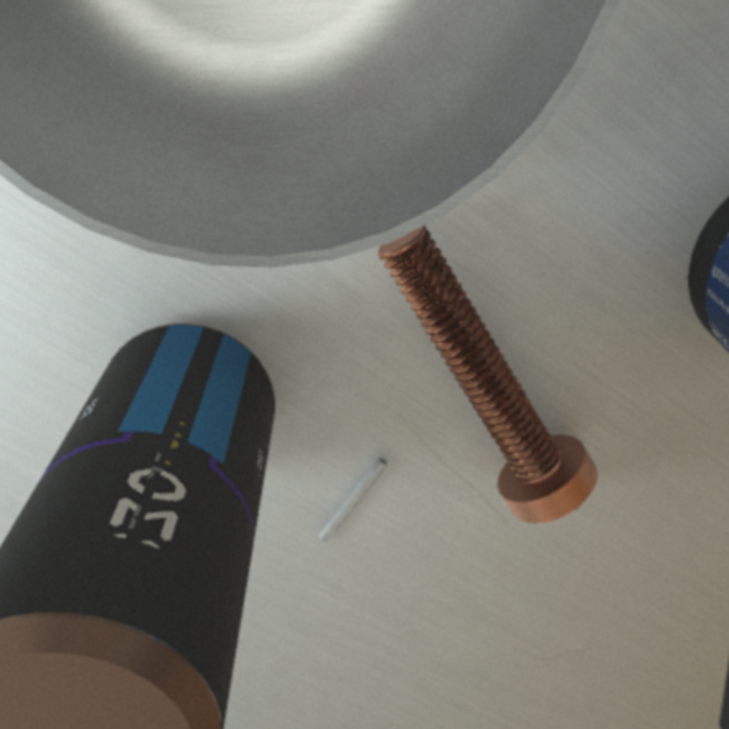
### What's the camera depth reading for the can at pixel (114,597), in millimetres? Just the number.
147

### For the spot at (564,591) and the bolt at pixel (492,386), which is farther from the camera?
spot at (564,591)

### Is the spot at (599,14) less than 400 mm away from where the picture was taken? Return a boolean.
True

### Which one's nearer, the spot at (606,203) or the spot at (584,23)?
spot at (584,23)

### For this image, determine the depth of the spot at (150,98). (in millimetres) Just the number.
223

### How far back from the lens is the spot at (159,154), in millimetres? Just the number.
222

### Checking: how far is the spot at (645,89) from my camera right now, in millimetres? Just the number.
232

